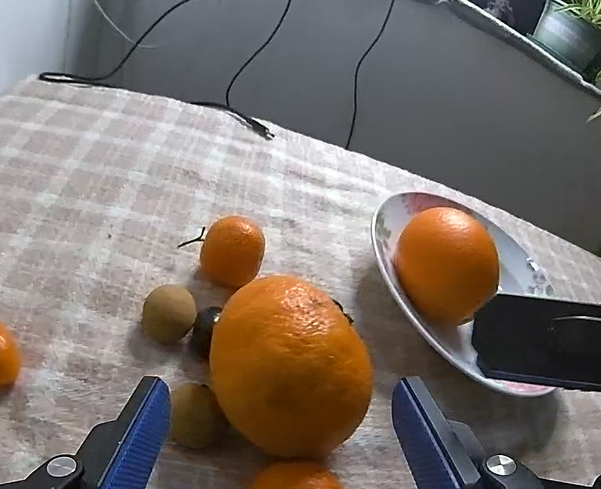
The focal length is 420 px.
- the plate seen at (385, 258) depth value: 0.248 m
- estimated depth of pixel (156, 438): 0.097 m
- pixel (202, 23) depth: 0.530 m
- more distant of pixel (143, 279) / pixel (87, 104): pixel (87, 104)
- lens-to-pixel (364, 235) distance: 0.307 m
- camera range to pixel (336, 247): 0.285 m
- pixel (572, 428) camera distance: 0.237 m
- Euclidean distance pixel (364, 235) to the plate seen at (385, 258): 0.061 m
